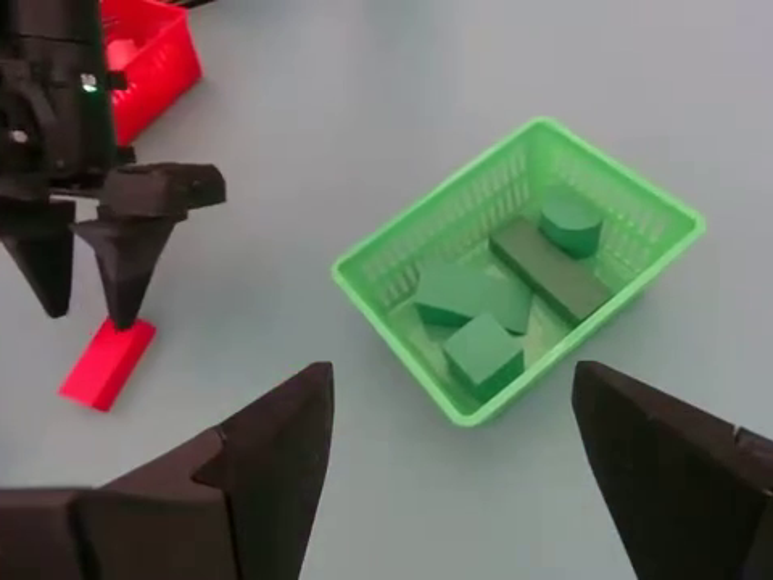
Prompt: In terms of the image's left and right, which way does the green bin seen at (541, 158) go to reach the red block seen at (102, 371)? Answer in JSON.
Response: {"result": "left"}

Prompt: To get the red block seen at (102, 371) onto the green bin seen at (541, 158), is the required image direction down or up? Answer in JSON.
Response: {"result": "up"}

